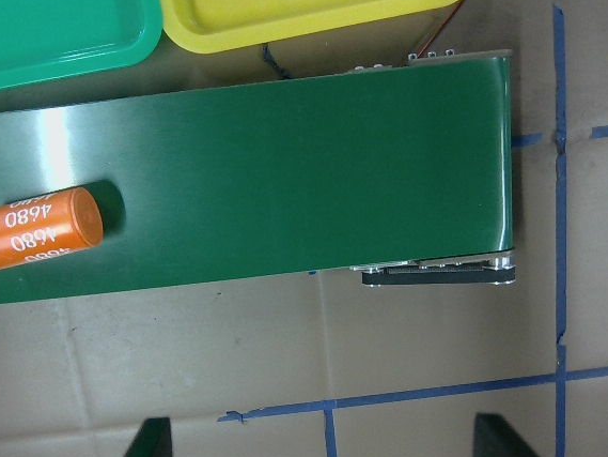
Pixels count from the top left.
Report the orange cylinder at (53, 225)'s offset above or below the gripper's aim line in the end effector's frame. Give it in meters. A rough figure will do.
0.06 meters up
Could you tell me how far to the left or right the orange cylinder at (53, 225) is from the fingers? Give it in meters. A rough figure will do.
0.18 meters to the left
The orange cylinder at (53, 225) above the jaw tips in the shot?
yes
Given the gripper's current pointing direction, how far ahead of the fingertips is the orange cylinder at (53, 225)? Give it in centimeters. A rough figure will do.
20 centimeters
